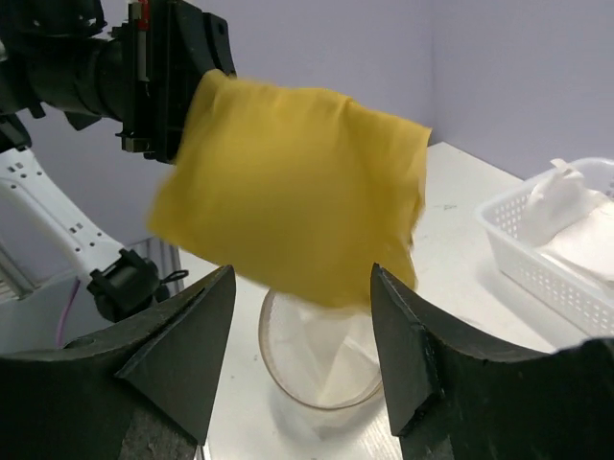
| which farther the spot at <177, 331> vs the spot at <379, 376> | the spot at <379, 376> |
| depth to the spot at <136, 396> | 6.9 centimeters |
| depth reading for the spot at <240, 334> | 58.1 centimeters |
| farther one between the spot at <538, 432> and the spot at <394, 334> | the spot at <394, 334> |
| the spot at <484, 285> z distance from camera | 56.6 centimeters |
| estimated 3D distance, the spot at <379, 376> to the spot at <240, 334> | 22.8 centimeters |
